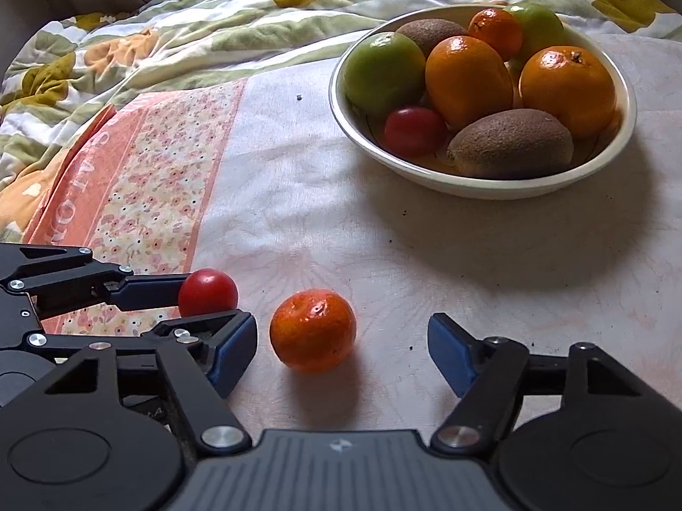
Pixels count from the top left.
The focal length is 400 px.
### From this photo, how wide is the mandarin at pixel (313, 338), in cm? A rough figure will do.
4

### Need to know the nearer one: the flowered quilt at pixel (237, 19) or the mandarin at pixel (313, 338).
mandarin

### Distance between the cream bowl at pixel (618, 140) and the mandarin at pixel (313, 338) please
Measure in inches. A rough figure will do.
7

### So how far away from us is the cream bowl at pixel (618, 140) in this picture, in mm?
176

